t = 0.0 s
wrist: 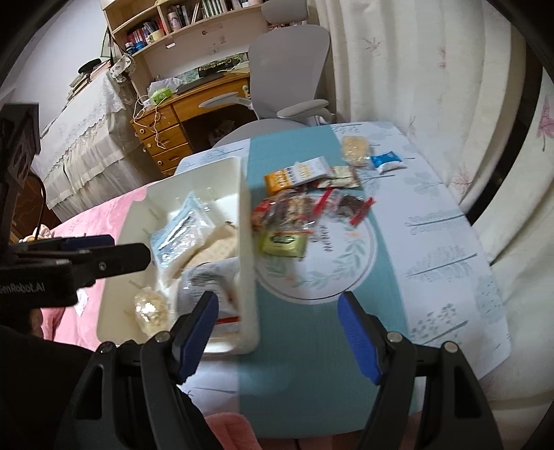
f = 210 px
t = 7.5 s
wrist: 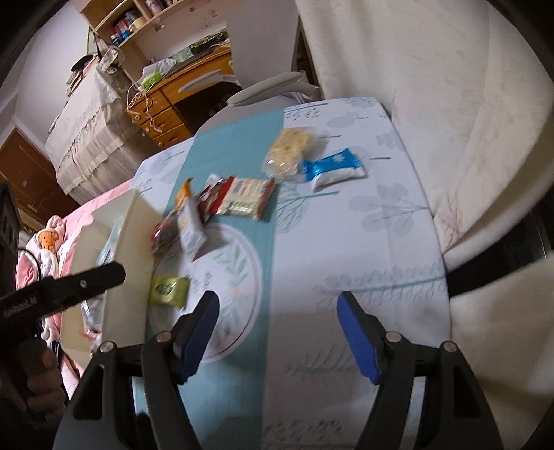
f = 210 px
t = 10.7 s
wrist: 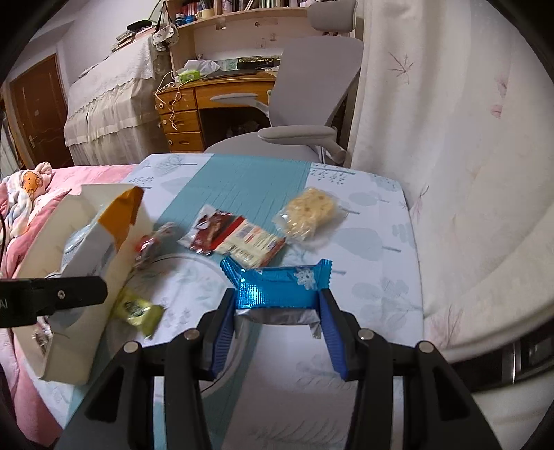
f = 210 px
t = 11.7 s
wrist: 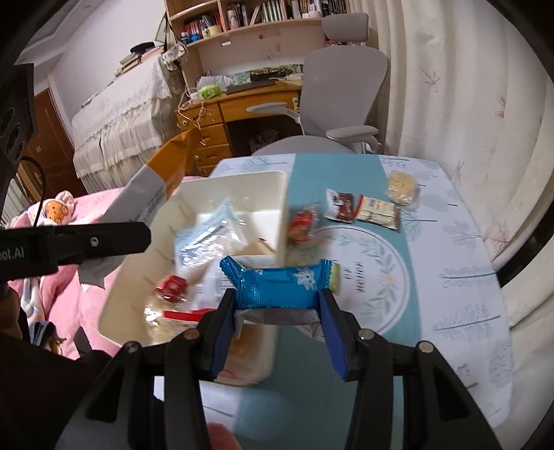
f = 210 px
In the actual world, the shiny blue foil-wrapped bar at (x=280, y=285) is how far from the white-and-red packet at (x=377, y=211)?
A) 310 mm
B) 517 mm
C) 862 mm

A)

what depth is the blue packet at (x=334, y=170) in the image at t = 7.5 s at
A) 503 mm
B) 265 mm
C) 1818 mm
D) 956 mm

B)

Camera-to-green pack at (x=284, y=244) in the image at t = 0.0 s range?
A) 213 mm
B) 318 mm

B)

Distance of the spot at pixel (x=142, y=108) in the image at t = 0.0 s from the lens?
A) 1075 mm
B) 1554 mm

A)

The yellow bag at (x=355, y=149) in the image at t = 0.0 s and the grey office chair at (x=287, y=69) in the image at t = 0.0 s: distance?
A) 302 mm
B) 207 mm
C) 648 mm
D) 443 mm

C)

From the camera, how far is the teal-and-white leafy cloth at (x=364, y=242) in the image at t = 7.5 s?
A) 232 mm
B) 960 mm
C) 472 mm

A)

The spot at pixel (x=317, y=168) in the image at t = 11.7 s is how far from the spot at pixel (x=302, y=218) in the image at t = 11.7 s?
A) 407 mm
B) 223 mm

B)

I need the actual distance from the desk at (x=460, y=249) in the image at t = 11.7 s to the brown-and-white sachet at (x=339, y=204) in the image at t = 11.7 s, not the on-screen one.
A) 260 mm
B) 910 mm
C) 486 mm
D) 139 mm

A)

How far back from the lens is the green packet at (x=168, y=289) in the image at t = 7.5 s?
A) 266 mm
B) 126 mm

A)

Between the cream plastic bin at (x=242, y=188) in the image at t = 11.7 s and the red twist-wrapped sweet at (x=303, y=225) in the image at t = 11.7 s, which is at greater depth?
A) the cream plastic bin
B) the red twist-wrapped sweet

A)

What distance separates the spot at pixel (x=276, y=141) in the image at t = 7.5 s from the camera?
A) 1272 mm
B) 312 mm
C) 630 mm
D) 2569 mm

B)

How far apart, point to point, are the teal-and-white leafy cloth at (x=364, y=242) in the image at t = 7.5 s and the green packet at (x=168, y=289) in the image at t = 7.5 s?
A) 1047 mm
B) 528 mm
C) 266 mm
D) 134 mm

C)

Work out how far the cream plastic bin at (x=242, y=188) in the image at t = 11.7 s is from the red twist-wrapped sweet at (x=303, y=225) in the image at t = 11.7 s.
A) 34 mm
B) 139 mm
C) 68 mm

B)

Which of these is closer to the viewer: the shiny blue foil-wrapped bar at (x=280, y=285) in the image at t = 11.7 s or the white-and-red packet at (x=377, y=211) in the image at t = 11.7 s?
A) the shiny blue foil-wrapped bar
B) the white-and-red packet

A)

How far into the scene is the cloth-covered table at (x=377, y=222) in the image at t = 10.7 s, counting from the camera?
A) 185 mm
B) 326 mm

B)

